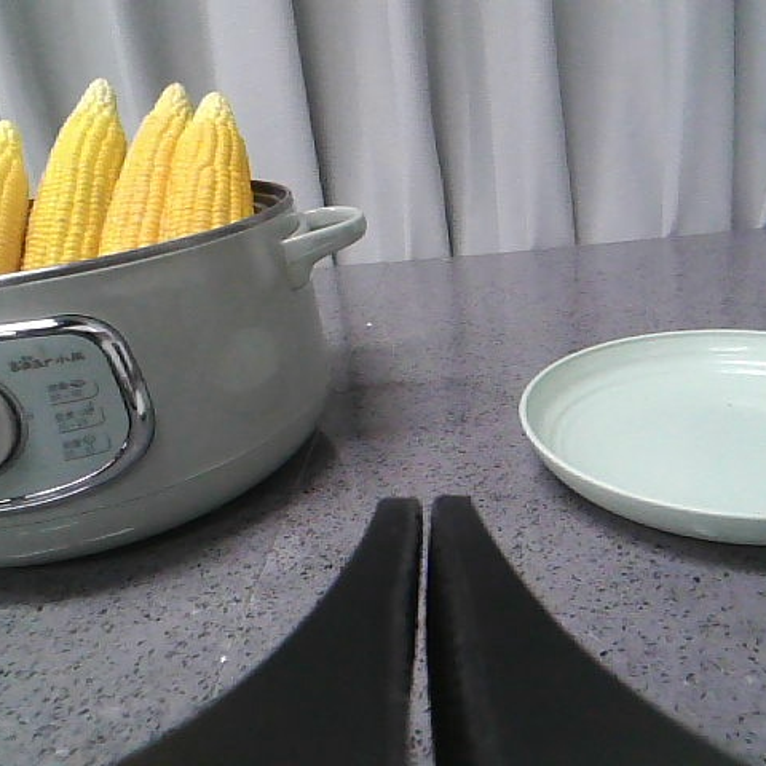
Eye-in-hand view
Q1. Which side edge of the frame is the pot at (222, 366) farthest from: left or right?
A1. Right

Q2. To move the green plate at (741, 431) toward the middle of the image, do I slide it left or right?
A2. Left

Q3. Would a sideways shift to the camera's right take the gripper toward or away from the corn?
A3. Away from

